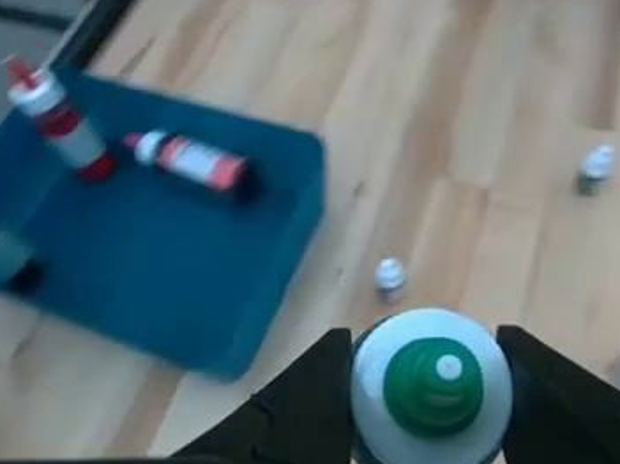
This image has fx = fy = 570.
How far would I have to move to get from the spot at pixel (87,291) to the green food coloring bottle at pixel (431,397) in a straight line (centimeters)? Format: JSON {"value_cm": 42.7}
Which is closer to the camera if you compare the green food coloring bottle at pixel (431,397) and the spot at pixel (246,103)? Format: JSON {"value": "green food coloring bottle at pixel (431,397)"}
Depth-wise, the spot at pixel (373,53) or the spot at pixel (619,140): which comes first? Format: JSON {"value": "spot at pixel (619,140)"}
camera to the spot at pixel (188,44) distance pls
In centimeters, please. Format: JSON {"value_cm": 58.8}
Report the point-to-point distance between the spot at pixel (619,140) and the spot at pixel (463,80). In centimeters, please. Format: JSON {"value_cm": 14.5}
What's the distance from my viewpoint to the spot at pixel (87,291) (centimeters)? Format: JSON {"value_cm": 46.4}
